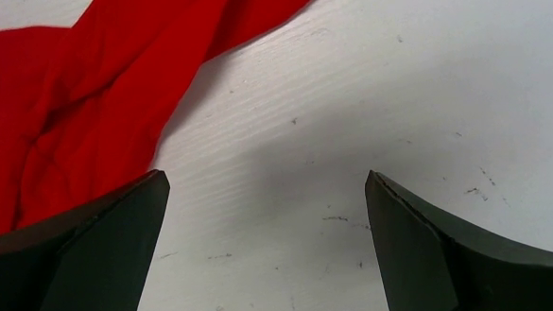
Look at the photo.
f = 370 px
Input: What is the distance between the camera and the red cloth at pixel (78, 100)?
a: 209 mm
b: 131 mm
Output: a
Input: Would a move to the left bring the gripper in line with the red cloth?
a: Yes
b: No
Output: a
